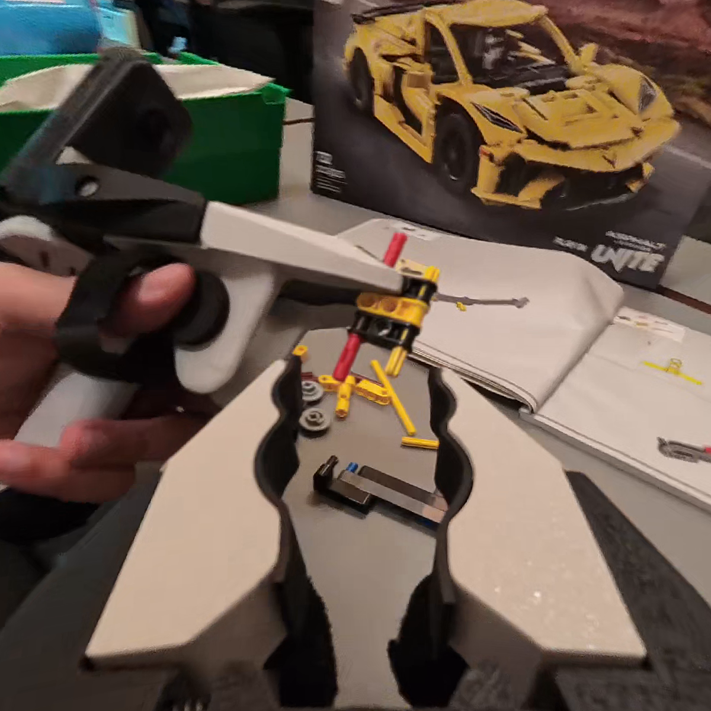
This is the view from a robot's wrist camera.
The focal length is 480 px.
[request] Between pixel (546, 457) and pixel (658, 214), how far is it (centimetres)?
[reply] Around 41.7 cm, point to point.
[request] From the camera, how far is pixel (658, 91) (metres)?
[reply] 0.390 m from the camera.
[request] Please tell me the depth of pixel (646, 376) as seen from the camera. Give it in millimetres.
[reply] It's about 331 mm away.
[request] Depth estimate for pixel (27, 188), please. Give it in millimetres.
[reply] That's 170 mm.
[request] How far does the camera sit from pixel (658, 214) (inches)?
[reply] Roughly 16.6 in from the viewpoint.
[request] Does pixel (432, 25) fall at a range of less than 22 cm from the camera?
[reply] no
